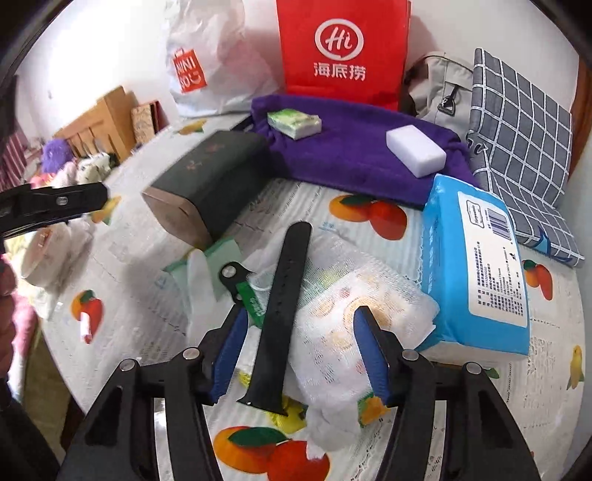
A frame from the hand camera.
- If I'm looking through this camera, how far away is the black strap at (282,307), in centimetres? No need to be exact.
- It's about 13cm away.
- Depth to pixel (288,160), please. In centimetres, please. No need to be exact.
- Estimated at 24cm.
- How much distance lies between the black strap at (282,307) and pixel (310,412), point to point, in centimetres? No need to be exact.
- 6cm or so.
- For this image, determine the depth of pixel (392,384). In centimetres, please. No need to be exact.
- Looks like 6cm.
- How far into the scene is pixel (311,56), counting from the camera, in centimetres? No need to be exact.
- 30cm.
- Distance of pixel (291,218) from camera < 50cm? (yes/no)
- Yes
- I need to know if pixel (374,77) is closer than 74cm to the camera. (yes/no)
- Yes
